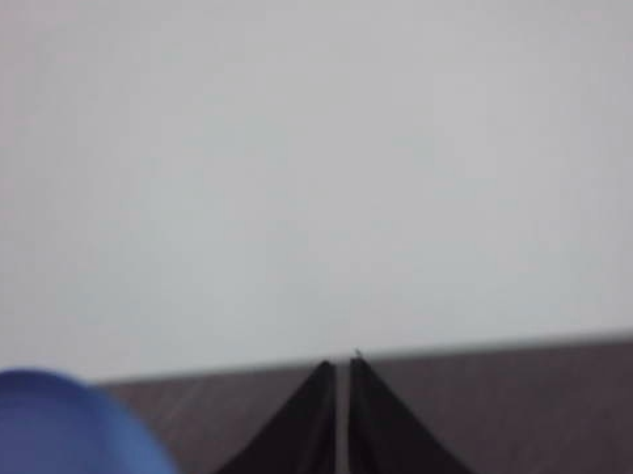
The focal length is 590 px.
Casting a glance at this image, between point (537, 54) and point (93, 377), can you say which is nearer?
point (537, 54)

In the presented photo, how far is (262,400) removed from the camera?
2.280ft

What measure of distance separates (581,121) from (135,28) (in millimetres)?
543

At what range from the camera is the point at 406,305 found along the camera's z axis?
0.762 m

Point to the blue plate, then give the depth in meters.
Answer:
(34, 458), 0.363 meters

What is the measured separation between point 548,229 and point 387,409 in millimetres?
686

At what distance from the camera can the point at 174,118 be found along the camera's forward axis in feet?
2.435

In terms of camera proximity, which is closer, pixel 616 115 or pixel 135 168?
pixel 616 115

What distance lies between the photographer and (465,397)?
63.3cm

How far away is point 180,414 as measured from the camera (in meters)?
0.688

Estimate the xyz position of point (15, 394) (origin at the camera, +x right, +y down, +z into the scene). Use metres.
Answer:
(-0.181, 0.095, 0.364)

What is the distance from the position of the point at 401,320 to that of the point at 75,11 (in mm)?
555

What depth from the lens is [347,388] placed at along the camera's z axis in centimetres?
69.5

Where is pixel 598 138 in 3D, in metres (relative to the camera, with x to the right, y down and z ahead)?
(0.334, -0.118, 0.692)

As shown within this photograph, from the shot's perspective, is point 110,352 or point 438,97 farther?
point 110,352

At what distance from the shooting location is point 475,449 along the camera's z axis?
0.534 metres

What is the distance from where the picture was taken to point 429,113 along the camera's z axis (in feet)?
2.322

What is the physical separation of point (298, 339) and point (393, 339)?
12.7 cm
